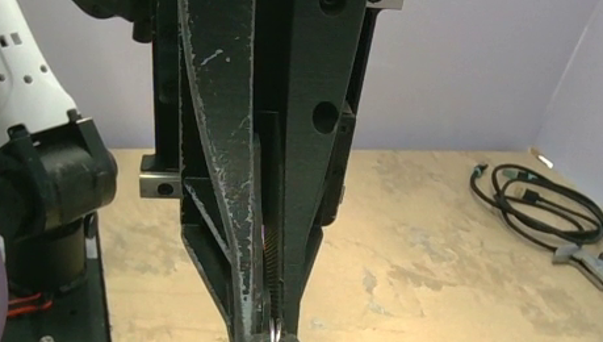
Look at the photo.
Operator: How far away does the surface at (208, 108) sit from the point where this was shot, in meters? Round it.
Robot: Roughly 0.16 meters
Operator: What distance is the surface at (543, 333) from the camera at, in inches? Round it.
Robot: Roughly 22 inches
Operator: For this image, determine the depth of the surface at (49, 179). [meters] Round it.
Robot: Roughly 0.39 meters
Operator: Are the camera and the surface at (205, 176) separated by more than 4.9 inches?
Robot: Yes
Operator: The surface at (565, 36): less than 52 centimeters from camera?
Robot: No
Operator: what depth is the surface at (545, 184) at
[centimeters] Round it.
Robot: Roughly 85 centimeters
